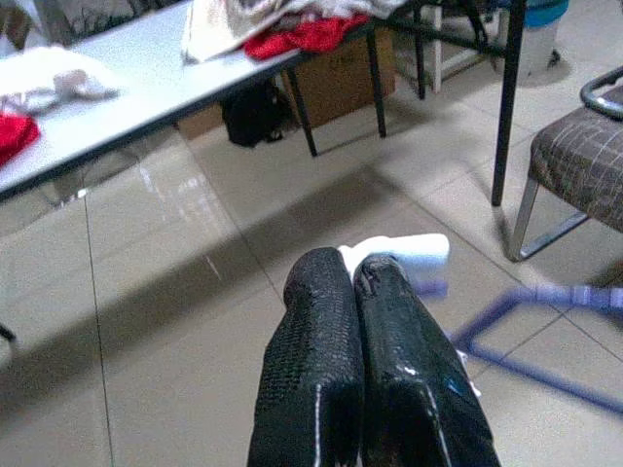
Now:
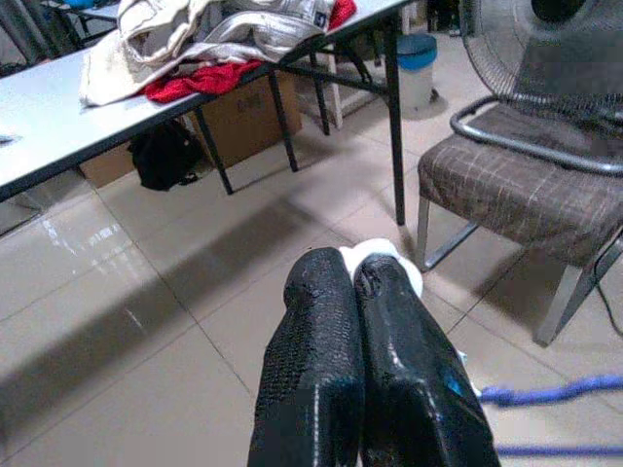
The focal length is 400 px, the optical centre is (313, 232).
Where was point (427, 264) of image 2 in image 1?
[523, 253]
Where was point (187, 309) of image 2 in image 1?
[263, 268]
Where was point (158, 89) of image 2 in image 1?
[257, 44]
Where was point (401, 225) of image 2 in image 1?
[496, 206]
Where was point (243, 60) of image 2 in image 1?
[349, 15]
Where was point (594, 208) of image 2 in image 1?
out of view
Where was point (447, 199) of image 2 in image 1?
[561, 185]
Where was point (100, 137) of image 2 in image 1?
[198, 94]
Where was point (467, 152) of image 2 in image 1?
[600, 131]
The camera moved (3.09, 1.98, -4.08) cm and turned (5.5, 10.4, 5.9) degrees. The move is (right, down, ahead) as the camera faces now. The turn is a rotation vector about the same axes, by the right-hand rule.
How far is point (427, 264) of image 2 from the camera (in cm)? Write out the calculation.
Match in image 1: (523, 253)
Lens distortion: small
Without the rotation = (523, 253) rotated by (-5.5, -10.4, -5.9) degrees = (442, 272)
Disparity in x = 442 − 427 = 15 px
Pixels from centre = 442 − 313 = 129 px
Depth = (focal length × move right − pixels from centre × move ahead) ÷ disparity = (400 × 3.09 − 129 × (-4.08)) ÷ 15 = (1236 − (-526.32)) ÷ 15 = 1762.32 ÷ 15 = 117.5 cm
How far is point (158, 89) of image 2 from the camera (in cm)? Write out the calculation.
Match in image 1: (257, 44)
Lens distortion: small
Without the rotation = (257, 44) rotated by (-5.5, -10.4, -5.9) degrees = (166, 92)
Disparity in x = 166 − 158 = 8 px, too small to triangulate
Depth ≈ 69.8 cm
